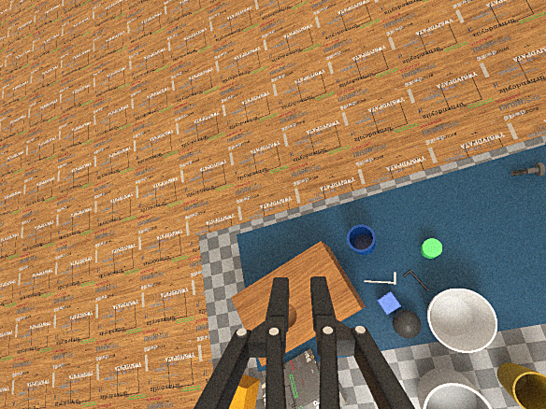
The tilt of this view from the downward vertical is 27°.
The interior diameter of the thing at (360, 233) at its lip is 3 centimeters.
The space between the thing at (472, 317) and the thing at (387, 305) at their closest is 4 centimeters.
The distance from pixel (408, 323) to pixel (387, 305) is 4 centimeters.
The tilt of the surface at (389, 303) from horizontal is 0°.
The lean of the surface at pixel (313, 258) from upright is 90°.
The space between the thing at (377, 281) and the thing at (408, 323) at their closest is 4 centimeters.
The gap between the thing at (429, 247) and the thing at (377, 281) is 5 centimeters.
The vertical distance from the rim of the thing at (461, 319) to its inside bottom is 6 centimeters.
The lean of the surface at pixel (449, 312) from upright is 90°.
